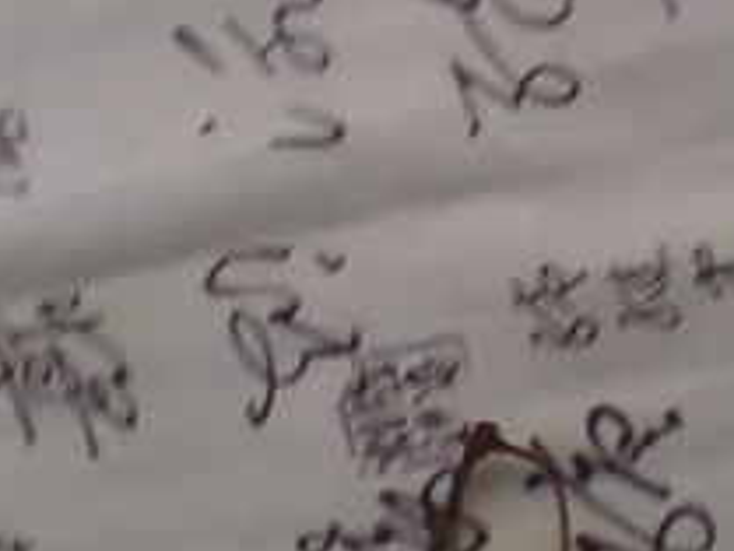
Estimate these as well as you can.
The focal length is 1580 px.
i need the depth for the spot at pixel (x=693, y=401)
(in inches) Round it. Tell me briefly. -> 14 inches from the camera.
distance from camera to the spot at pixel (x=145, y=545) in inches? Round it. Tell me briefly. -> Around 14 inches.
the depth at the spot at pixel (x=226, y=271) in inches? Round it. Tell me briefly. -> Roughly 14 inches.
Based on this photo, what's the distance between the spot at pixel (x=145, y=545) and the spot at pixel (x=707, y=324) in inches? Round it. Tell me briefly. -> Looks like 5 inches.
From the camera, how far is the spot at pixel (x=279, y=89) in inches? Round it. Tell me briefly. -> Somewhere near 14 inches.
How far is the spot at pixel (x=170, y=26) to the spot at pixel (x=279, y=89) in inches? Round it. Tell me briefly. -> ~1 inch
